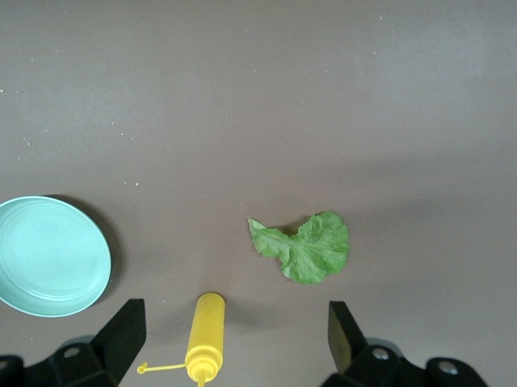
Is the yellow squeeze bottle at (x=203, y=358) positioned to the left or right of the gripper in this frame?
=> left
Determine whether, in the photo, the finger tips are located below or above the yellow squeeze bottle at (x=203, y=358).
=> above
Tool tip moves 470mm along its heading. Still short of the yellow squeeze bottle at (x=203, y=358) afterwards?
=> nope
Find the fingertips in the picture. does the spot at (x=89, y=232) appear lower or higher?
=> higher
